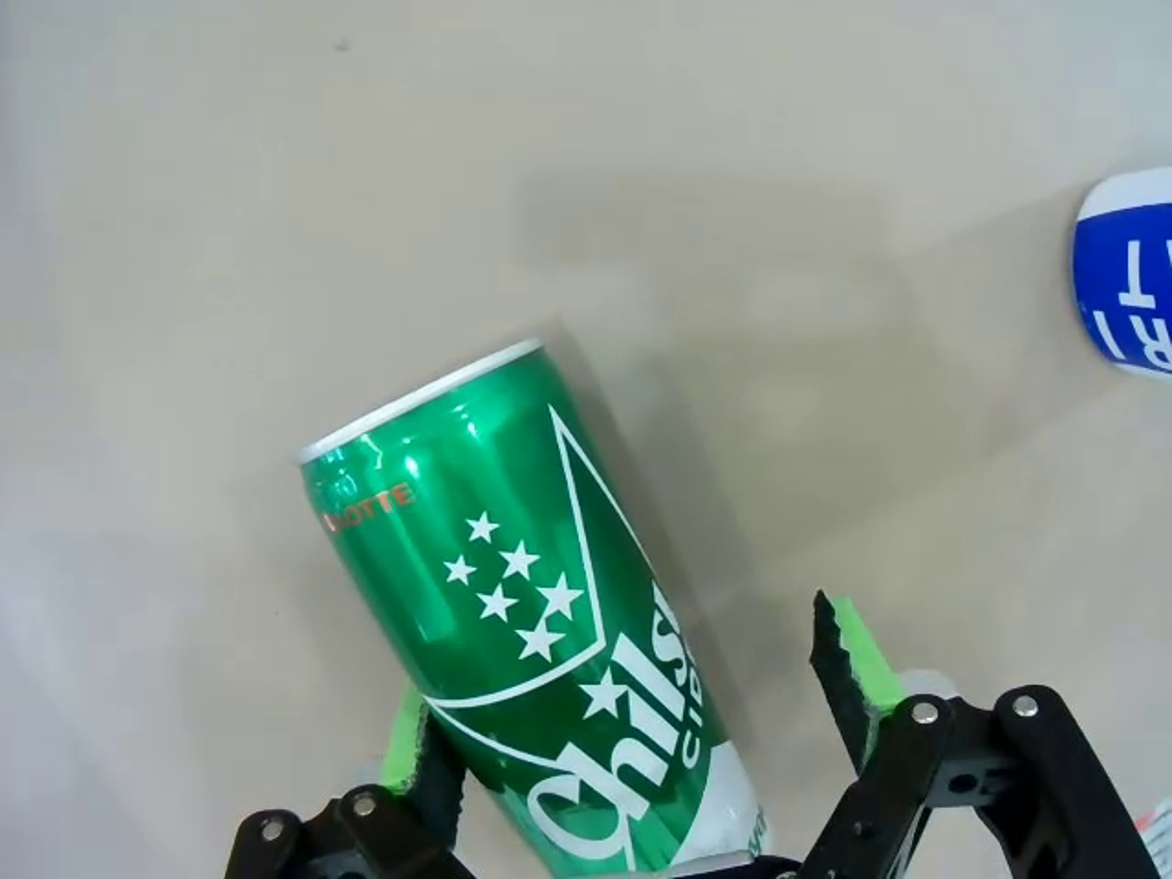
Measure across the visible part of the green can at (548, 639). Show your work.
Real size ≈ 4.6 cm
Endpoints: (426, 698), (657, 588)
Apparent size = √((657 − 426)² + (698 − 588)²) = 256 px
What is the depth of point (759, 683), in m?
0.159
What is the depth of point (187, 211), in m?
0.137
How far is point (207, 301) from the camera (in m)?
0.142
